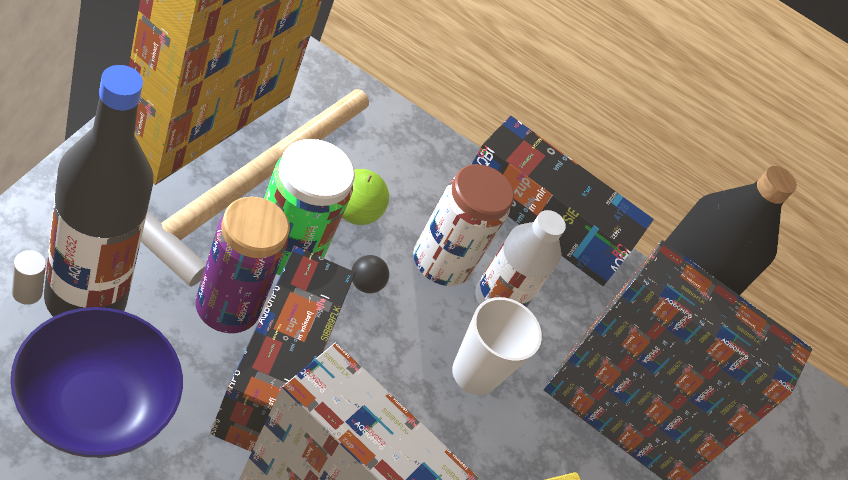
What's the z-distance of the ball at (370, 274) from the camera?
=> about 115.8 centimeters
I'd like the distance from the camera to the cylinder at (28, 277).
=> about 102.3 centimeters
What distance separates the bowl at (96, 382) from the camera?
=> about 103.2 centimeters
